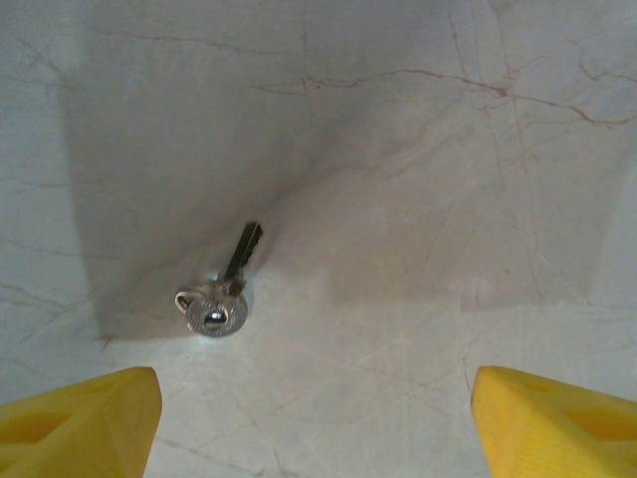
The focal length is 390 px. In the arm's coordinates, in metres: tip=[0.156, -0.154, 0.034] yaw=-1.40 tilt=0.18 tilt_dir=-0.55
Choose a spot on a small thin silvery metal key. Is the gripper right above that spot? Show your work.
Small thin silvery metal key: pixel (213, 306)
Where the gripper would land: (307, 341)
Offset right in the picture ≈ -0.025 m
Offset up in the picture ≈ 0.013 m
Picture right, in the arm's axes = (cos(yaw), sin(yaw)) = (cos(-1.40), sin(-1.40)) = (0.170, -0.985)
Picture up, in the arm's axes = (-sin(yaw), cos(yaw)) = (0.985, 0.170)
Move = offset right · picture right + offset up · picture up = -0.025 · (0.170, -0.985) + 0.013 · (0.985, 0.170) = (0.009, 0.027) m
Target = tip + move = (0.156, -0.154) + (0.009, 0.027) = (0.165, -0.127) m
Length of the move = √(0.009² + 0.027²) = 0.028 m
Lined up (within 0.02 m)? 0.028 ≥ 0.02, so no
